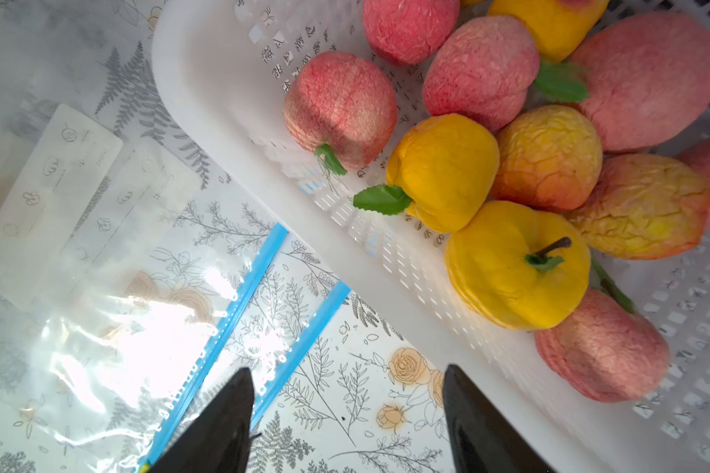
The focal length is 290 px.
Query: For this frame, decide whether the end effector is aligned with the peaches at (446, 169) to within 4cm.
Result: no
Query: What movement along the gripper's own three axes takes its tips to the white basket at (241, 139)? Roughly is fine.
Result: The three-part move needed to put the fingertips on the white basket at (241, 139) is 5cm to the left, 6cm up and 6cm forward.
Query: How far should I advance the hand so its fingertips are level with the peaches at (446, 169)? Roughly is fine.
Result: Along the gripper's pointing direction, the peaches at (446, 169) lies ahead of the fingertips by 8cm.
